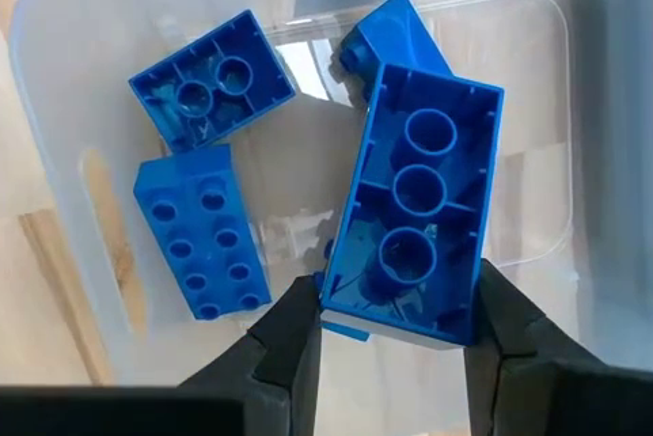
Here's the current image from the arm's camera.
Set the gripper width for the blue block at [217, 84]: how wide is it?
Answer: around 0.031 m
camera to the blue block at [217, 84] distance pls
Answer: around 0.150 m
Please tell me how long the blue block at [217, 84] is.
Answer: around 0.047 m
